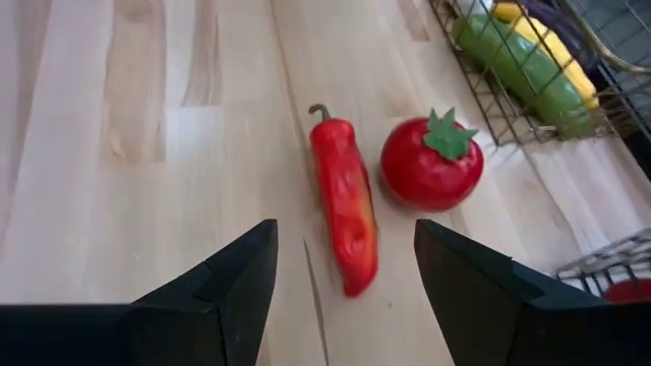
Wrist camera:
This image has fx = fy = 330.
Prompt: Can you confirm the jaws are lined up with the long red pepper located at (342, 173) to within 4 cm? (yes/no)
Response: yes

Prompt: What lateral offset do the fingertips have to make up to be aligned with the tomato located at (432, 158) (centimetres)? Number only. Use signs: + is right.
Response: 5.8

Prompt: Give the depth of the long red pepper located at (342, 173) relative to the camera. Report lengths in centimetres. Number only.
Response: 22.0

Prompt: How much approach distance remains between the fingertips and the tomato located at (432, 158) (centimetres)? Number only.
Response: 10.5

